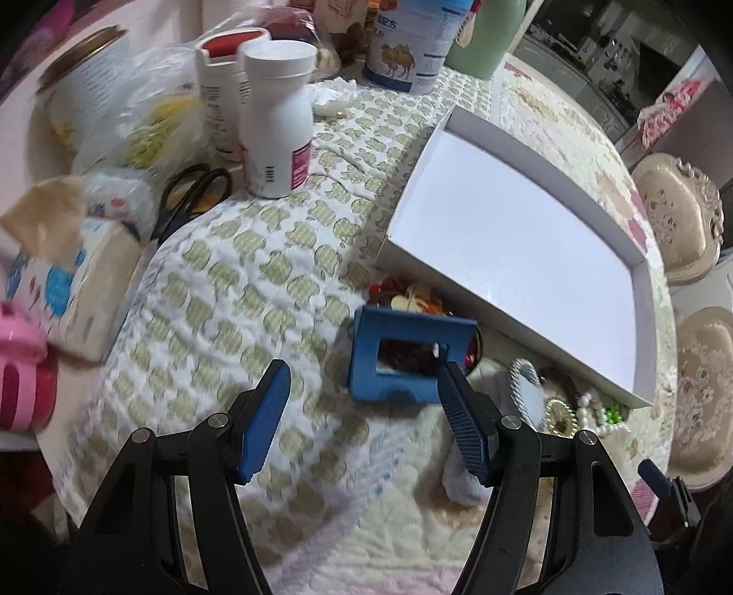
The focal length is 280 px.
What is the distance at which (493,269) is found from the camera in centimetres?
20.4

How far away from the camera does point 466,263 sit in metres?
0.20

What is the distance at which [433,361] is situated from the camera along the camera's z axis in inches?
6.29

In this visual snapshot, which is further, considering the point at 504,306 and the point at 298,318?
the point at 504,306

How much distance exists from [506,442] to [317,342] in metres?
0.12

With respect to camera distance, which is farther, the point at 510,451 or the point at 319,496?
the point at 319,496

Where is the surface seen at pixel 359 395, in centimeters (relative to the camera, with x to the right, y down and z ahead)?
(-0.2, 4.8, 13.6)

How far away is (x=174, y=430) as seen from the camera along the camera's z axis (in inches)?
5.06

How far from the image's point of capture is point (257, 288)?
161 millimetres

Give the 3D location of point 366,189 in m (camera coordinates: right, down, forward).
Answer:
(0.003, -0.087, 0.209)

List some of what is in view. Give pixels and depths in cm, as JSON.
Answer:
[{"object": "white box", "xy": [527, 243], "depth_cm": 22.3}]

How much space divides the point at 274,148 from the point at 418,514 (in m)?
0.25

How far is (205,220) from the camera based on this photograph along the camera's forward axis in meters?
0.16

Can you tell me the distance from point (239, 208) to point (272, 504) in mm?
191

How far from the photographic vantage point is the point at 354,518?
0.13 meters

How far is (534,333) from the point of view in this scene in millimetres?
161

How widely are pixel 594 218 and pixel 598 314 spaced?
131 millimetres

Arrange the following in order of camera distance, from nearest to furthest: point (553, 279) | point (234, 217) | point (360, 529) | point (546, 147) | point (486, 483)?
point (486, 483) → point (360, 529) → point (234, 217) → point (553, 279) → point (546, 147)
